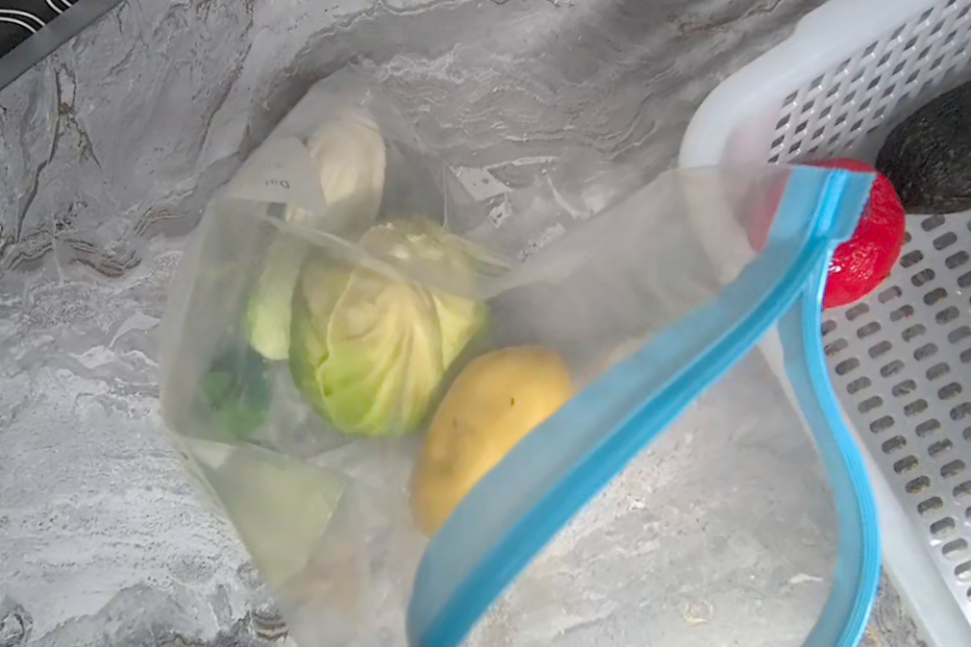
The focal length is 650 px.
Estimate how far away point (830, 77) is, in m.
0.241
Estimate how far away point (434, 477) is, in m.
0.270
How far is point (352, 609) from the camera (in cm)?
35.4
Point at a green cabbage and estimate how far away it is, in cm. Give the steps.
Location: (380, 335)
Endpoints: (320, 412), (436, 225)
Apparent span = √((436 − 320)² + (412 − 225)²) = 220 px
True span ≈ 9.4 cm
Distance from the camera = focal length × true span / apparent span = 650 × 9.4 / 220 = 27.8 cm
